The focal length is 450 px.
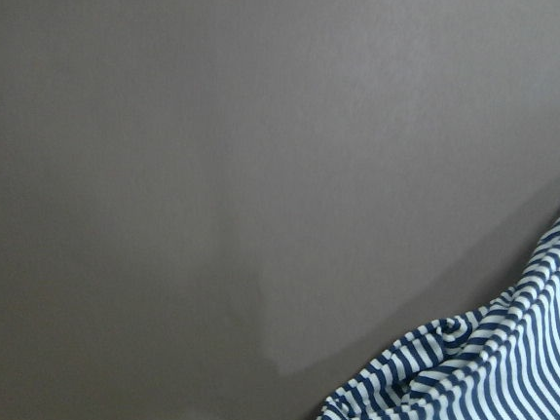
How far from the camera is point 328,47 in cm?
19.1

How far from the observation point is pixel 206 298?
0.555 feet

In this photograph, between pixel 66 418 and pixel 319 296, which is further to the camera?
pixel 319 296

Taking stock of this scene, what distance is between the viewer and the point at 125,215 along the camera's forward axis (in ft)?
0.535

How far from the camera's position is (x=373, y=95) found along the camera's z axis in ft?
0.642

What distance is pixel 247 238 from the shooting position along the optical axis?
6.90 inches

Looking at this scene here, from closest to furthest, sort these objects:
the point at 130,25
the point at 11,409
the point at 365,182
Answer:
the point at 11,409 < the point at 130,25 < the point at 365,182

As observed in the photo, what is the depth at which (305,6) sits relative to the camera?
0.621 ft

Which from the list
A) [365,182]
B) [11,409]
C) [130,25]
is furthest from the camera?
[365,182]

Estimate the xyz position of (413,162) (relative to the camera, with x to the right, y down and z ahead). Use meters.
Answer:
(0.059, -0.021, 0.199)

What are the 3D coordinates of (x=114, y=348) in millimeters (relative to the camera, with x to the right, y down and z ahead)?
(-58, 48, 158)

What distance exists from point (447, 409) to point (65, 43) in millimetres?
197

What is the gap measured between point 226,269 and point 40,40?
4.10 inches

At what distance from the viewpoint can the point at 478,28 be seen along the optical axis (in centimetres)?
21.4

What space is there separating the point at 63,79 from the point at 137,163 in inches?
1.50

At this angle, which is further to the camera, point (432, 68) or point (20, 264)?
point (432, 68)

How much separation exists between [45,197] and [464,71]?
0.185 meters

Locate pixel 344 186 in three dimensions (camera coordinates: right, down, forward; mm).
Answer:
(27, -10, 189)

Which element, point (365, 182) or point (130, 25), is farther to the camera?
point (365, 182)

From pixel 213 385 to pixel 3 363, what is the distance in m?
0.070

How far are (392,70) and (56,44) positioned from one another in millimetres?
135

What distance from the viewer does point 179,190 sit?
16.9cm

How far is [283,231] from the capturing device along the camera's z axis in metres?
0.180
